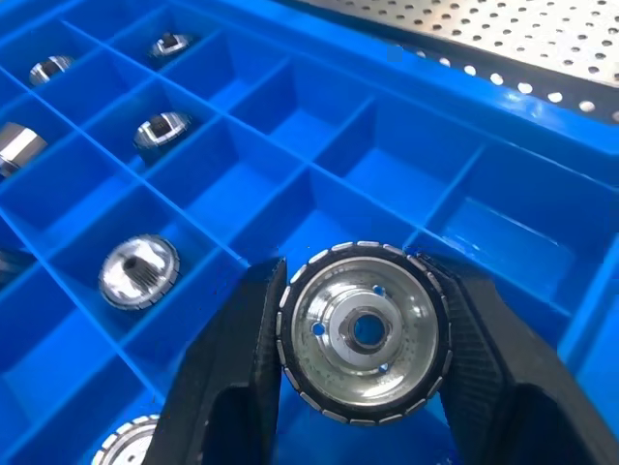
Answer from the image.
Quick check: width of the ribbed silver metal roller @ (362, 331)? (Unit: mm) 37 millimeters
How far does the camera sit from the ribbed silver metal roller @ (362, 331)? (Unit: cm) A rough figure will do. 8 centimeters
